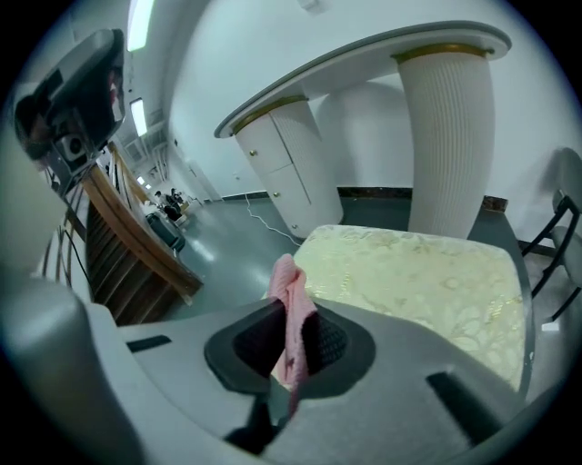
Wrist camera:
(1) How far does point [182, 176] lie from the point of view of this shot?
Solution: The camera is 394.3 centimetres from point [182, 176].
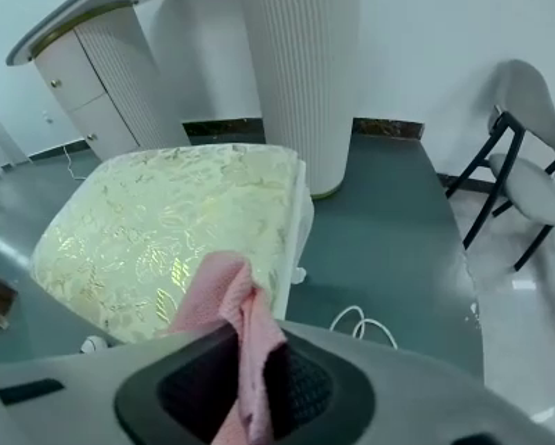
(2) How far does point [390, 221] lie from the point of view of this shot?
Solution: The camera is 66.7 centimetres from point [390, 221].
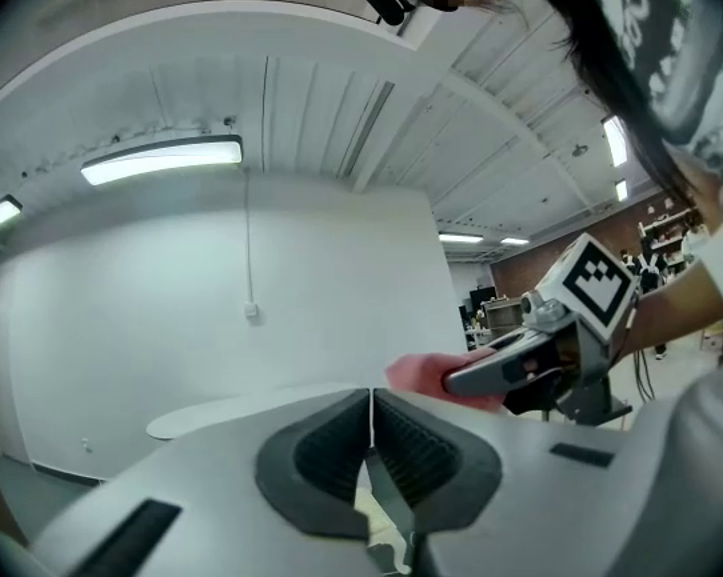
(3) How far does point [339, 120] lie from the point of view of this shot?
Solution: The camera is 131.4 centimetres from point [339, 120].
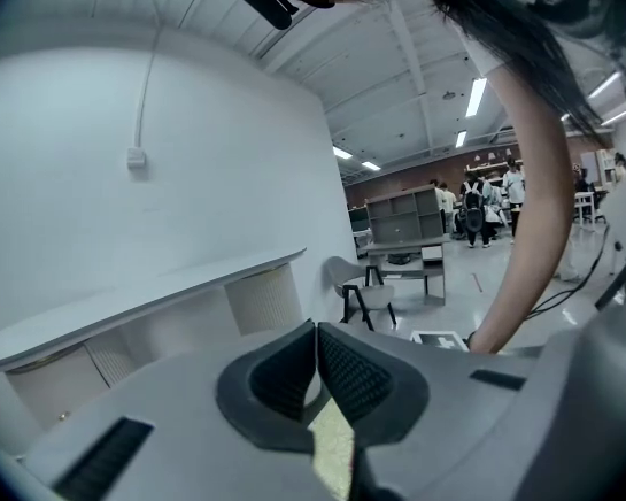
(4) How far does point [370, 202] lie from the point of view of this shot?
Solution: The camera is 225.4 centimetres from point [370, 202].
